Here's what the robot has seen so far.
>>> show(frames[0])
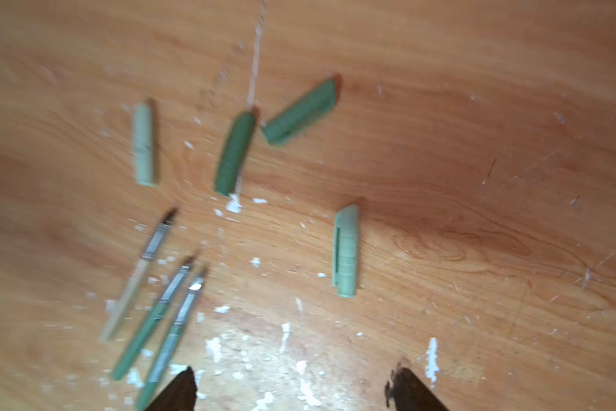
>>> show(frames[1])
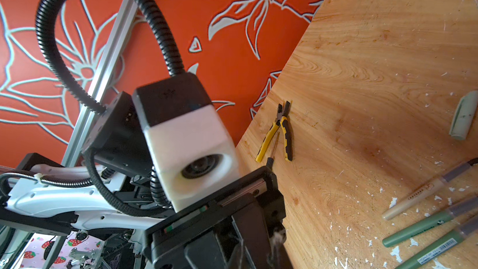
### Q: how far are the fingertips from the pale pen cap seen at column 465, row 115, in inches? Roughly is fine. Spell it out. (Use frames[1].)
twelve inches

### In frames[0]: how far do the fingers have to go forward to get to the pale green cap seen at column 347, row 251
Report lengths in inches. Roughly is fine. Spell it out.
four inches

